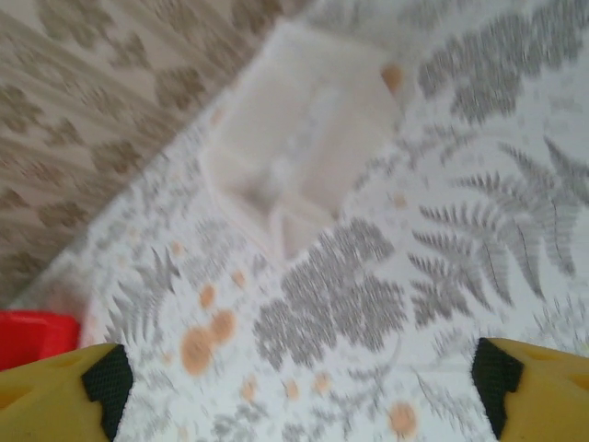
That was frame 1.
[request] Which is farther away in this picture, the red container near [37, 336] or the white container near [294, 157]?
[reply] The red container, I'd say.
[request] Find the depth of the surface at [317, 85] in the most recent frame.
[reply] The camera is 37.1 cm from the surface at [317, 85] in the most recent frame.
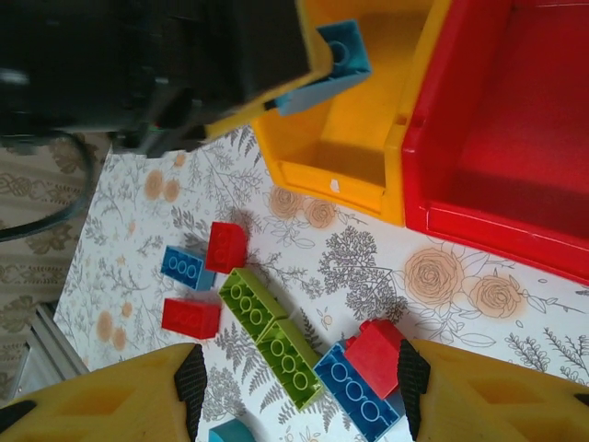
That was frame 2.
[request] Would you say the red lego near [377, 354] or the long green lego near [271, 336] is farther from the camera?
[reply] The long green lego is further away.
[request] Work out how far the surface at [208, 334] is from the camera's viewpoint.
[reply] Looks like 34.9 cm.
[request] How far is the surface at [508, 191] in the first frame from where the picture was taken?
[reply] Maybe 25.2 cm.
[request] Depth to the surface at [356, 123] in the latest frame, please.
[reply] Approximately 30.2 cm.
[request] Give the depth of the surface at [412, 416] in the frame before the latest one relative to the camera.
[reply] That's 24.8 cm.
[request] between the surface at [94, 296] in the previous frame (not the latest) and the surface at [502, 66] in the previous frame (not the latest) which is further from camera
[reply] That would be the surface at [94, 296] in the previous frame (not the latest).
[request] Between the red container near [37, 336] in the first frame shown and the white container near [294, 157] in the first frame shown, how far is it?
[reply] Around 41.4 cm.
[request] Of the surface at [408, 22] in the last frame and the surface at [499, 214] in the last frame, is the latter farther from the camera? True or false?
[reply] false
